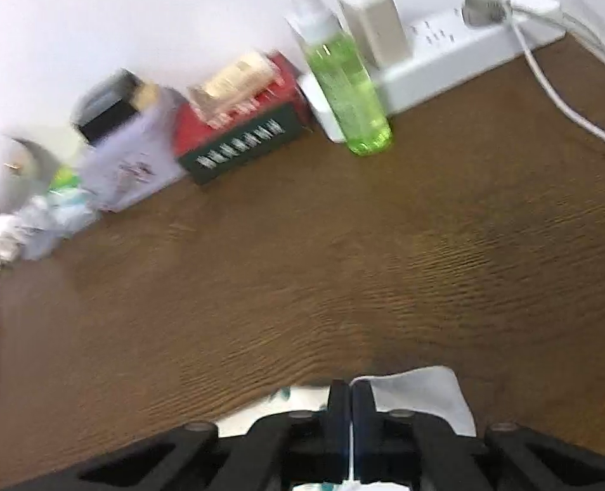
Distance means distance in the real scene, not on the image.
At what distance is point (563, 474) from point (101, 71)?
18.61 inches

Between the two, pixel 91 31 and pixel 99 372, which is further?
pixel 91 31

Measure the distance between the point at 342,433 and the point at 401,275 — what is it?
150 mm

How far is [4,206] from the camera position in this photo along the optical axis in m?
0.437

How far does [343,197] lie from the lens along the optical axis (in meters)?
0.292

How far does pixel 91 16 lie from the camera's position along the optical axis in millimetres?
373

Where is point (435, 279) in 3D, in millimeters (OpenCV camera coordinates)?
(65, 16, 225)

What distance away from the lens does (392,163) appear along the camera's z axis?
294mm

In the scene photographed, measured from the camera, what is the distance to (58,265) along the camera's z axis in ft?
1.395

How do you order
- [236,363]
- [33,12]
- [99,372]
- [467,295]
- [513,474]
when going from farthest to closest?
[33,12] → [99,372] → [236,363] → [467,295] → [513,474]

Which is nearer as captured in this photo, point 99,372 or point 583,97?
point 583,97

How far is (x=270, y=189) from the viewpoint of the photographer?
33.2cm

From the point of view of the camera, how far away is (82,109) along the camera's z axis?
38.3 cm

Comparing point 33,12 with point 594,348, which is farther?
point 33,12

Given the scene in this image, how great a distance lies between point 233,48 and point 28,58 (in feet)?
0.695

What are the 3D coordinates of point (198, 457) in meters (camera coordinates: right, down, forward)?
(-0.019, 0.037, 0.078)

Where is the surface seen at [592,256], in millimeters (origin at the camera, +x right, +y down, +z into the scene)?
(134, 3, 192)

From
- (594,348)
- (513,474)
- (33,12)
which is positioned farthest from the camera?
(33,12)

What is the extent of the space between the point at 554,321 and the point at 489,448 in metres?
0.128

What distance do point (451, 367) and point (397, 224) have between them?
0.092 meters

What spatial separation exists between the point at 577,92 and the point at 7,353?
0.509m

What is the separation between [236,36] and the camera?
15.73 inches

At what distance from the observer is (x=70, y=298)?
1.233 feet
